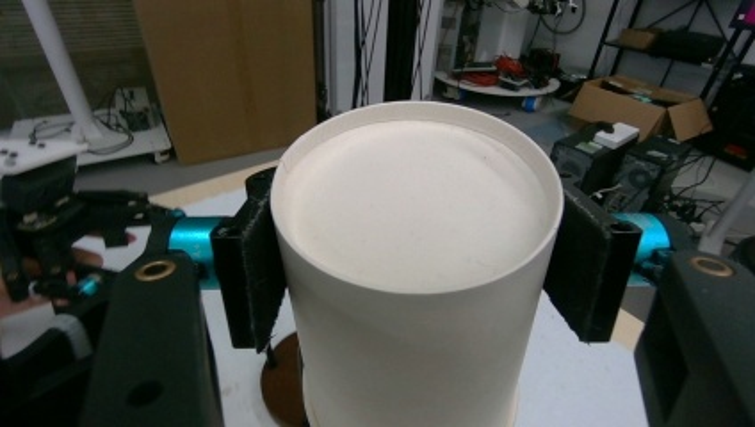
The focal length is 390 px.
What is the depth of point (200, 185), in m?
0.642
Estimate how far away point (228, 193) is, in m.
0.605
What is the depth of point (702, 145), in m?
2.376
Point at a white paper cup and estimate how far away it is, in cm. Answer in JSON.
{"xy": [417, 196], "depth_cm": 8.4}
